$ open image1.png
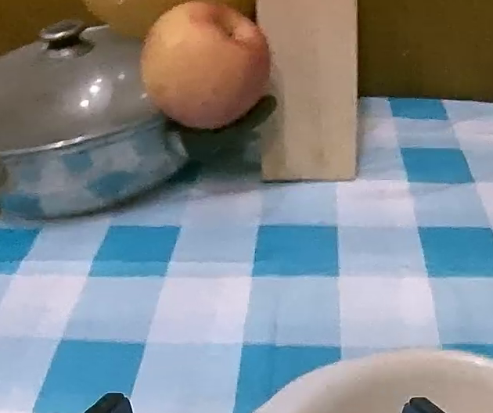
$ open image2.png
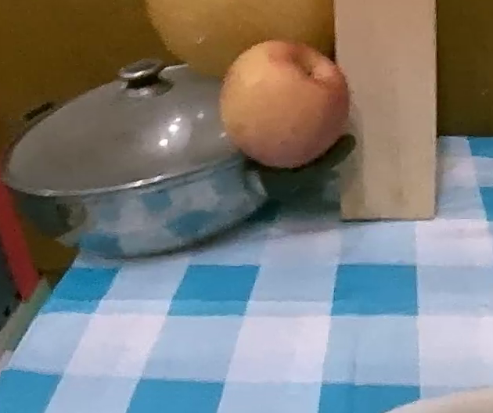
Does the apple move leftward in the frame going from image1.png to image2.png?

no

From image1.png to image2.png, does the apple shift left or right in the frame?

right

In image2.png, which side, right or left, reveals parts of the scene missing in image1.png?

left

